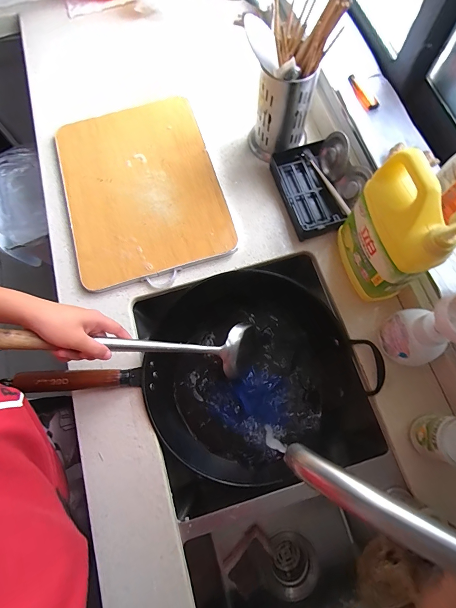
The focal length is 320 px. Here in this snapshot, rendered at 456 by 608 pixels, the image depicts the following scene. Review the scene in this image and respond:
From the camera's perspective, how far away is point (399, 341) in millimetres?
480

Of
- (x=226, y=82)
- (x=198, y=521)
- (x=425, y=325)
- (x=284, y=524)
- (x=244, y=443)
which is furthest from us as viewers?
(x=226, y=82)

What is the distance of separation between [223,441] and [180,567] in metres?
0.180

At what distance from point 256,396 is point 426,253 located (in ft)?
1.161

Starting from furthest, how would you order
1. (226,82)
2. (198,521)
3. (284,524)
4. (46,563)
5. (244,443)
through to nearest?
(226,82)
(284,524)
(244,443)
(198,521)
(46,563)

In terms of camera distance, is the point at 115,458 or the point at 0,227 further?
the point at 0,227

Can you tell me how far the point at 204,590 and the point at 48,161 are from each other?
950 millimetres

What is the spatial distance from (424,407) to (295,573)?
0.456 m

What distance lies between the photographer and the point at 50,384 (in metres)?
0.476

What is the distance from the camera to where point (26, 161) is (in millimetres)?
777

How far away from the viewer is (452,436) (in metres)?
0.411

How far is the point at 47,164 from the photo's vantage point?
0.653 meters

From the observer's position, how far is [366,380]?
51.8cm

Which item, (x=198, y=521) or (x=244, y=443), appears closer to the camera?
(x=198, y=521)

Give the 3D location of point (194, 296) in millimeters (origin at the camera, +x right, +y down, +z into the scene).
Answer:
(-58, -12, 550)

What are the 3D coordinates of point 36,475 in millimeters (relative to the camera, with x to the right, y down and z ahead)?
(-191, 171, 315)

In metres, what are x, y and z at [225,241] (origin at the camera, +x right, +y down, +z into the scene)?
(-0.006, -0.118, 0.599)

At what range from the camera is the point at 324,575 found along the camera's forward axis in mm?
712

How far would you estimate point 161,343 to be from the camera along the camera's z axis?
18.40 inches

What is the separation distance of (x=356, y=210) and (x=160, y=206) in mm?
357

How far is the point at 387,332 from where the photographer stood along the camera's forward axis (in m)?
0.509

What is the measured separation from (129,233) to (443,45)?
62.7 cm

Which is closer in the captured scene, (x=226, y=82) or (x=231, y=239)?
(x=231, y=239)
